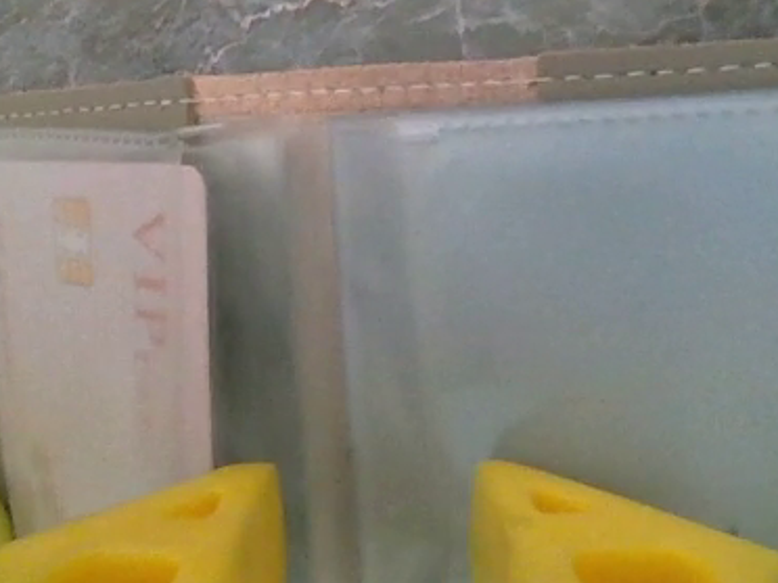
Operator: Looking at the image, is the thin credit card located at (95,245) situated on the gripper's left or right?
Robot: Left
